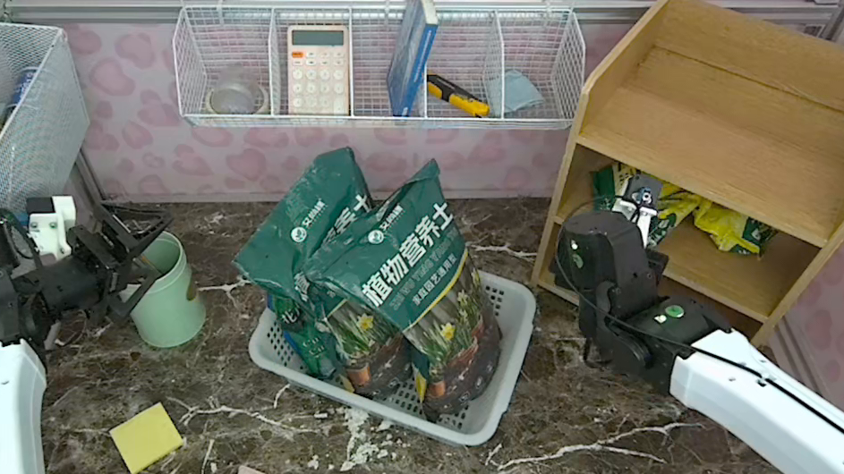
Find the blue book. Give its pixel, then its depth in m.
(413, 40), 0.890 m
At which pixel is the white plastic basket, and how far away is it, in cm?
(513, 301), 98.3 cm
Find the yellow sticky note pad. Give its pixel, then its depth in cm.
(141, 441), 93.6 cm
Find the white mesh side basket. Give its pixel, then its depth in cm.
(39, 94), 89.0 cm
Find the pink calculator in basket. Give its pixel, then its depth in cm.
(319, 80), 96.5 cm
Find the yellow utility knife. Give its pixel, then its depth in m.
(465, 99), 0.982 m
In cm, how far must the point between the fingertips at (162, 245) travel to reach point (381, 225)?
26.3
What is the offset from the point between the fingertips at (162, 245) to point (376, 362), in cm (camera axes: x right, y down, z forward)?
24.3, 15.4, 11.9
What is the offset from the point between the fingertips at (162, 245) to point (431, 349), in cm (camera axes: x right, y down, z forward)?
31.3, 12.9, 7.2
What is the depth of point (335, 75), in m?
0.965
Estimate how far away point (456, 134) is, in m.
1.179
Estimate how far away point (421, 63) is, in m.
0.888
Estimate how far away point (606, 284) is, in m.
0.623
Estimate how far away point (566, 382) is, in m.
0.987
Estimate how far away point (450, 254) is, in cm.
88.0
